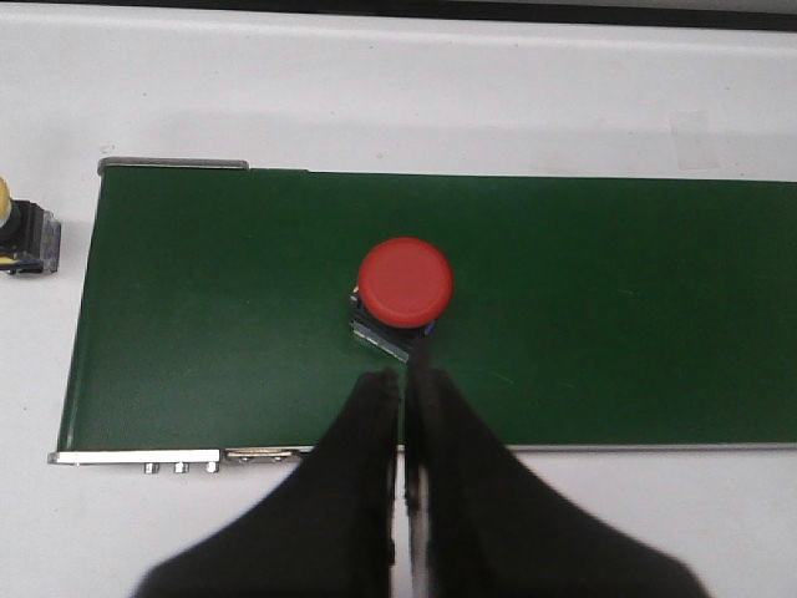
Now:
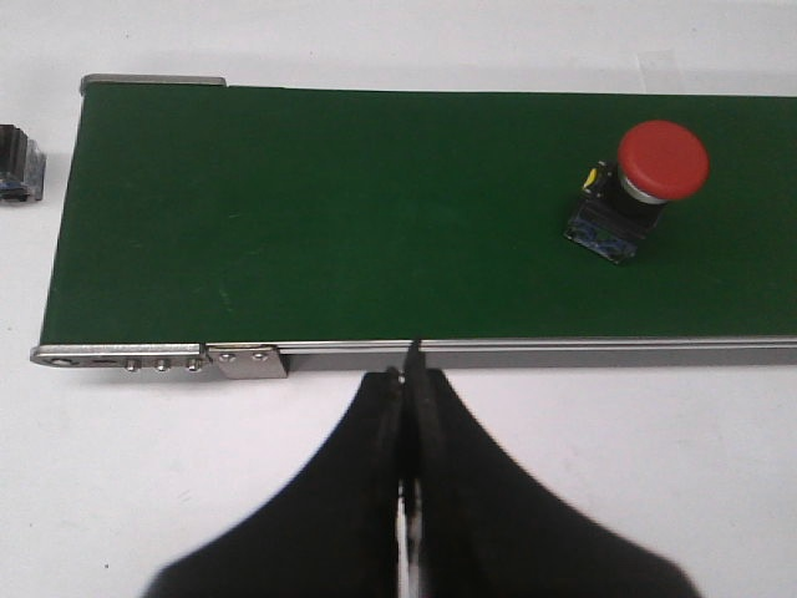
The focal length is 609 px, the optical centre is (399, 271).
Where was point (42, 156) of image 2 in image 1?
[58, 225]
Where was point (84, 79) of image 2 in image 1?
[102, 161]
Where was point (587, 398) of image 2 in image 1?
[609, 487]
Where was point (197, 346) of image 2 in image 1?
[217, 453]
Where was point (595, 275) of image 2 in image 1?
[624, 379]
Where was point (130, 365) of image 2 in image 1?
[148, 467]
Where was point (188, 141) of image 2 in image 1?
[208, 229]
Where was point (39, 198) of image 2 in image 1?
[54, 270]
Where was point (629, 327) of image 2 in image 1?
[658, 436]
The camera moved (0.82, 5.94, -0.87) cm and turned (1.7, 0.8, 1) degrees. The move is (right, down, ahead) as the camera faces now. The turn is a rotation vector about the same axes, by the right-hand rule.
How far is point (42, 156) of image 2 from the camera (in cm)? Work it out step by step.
Match in image 1: (58, 225)
Lens distortion: small
Without the rotation = (58, 225) rotated by (-1.7, -0.8, -1) degrees = (47, 249)
Disparity in y = 249 - 156 = 93 px
Pixels from centre = 249 - 271 = -22 px
Depth = (focal length × move down - pixels from centre × move ahead) / disparity = (609 × 5.94 - (-22) × (-0.87)) / 93 = (3617.46 - 19.14) / 93 = 3598.32 / 93 = 38.7 cm
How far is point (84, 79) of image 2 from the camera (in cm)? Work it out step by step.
Match in image 1: (102, 161)
Lens distortion: small
Without the rotation = (102, 161) rotated by (-1.7, -0.8, -1) degrees = (91, 184)
Disparity in y = 184 - 79 = 105 px
Pixels from centre = 184 - 271 = -87 px
Depth = (focal length × move down - pixels from centre × move ahead) / disparity = (609 × 5.94 - (-87) × (-0.87)) / 105 = (3617.46 - 75.69) / 105 = 3541.77 / 105 = 33.7 cm
